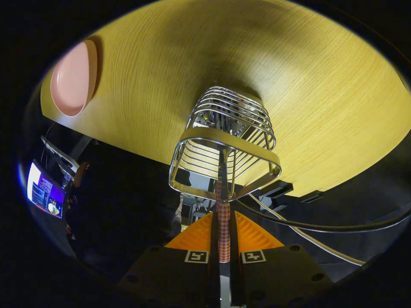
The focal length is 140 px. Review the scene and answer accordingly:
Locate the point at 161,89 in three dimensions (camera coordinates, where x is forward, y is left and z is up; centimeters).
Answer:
(15.6, 5.9, 9.4)

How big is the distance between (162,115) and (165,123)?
0.052ft

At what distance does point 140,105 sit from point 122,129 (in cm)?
9.0

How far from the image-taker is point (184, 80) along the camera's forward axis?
0.142 meters

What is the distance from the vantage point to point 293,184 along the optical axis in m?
0.298

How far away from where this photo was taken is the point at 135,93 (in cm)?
16.5

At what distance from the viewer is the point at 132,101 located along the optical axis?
17.7 cm

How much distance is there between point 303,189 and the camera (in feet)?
1.025

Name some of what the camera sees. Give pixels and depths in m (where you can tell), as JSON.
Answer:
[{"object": "yellow wooden table", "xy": [324, 85], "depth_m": 0.097}, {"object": "wire cutlery holder", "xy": [205, 133]}, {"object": "lit screen", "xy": [45, 190]}, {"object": "pink plate", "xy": [72, 79]}, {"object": "red-and-white checked handle", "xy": [224, 233], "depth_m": 0.105}, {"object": "dark cable", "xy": [336, 229]}]

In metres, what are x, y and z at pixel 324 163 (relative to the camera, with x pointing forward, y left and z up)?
(0.207, -0.237, -0.018)

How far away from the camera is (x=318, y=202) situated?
0.529 metres

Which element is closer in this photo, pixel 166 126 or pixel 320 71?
pixel 320 71

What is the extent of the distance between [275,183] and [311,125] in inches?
7.67

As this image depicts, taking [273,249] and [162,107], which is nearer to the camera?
[273,249]

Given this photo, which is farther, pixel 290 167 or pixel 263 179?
pixel 290 167

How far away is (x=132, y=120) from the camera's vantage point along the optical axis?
0.211m

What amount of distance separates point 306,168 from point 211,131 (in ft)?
0.859

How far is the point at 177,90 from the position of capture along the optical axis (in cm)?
15.6
